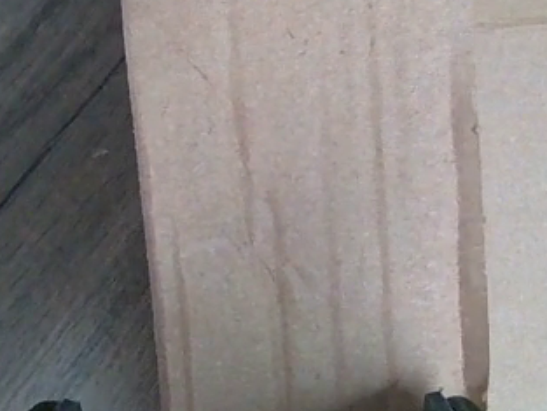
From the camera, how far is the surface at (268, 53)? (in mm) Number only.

90

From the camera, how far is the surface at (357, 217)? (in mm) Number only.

94

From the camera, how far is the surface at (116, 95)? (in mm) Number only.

177

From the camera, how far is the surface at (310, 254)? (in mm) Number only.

94

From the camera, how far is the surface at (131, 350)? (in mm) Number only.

177

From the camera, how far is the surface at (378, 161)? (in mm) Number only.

94

